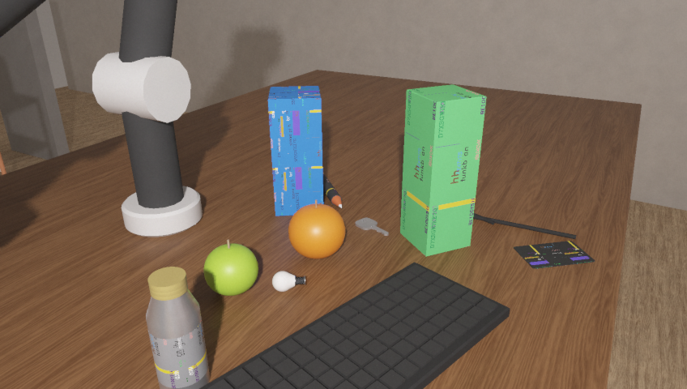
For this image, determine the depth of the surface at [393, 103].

About 137.7 cm from the camera.

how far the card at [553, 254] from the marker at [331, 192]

Looks like 33.3 cm.

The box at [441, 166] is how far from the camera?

Estimated at 62.6 cm.

